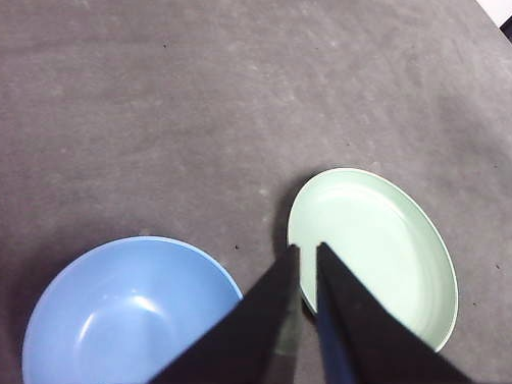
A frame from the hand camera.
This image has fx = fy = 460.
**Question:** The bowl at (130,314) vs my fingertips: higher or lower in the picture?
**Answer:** lower

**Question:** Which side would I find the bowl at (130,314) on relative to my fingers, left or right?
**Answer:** left

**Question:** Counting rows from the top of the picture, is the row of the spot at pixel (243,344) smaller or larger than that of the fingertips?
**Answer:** larger

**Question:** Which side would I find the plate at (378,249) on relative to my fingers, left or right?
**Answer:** right

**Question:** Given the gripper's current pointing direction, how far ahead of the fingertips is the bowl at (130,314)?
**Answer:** 17 cm

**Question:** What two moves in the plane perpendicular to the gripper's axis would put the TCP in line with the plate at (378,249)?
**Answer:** right 7 cm / down 20 cm

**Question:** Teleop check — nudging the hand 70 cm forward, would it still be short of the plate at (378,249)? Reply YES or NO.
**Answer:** NO

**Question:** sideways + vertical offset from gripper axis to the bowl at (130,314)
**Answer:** left 13 cm / down 16 cm

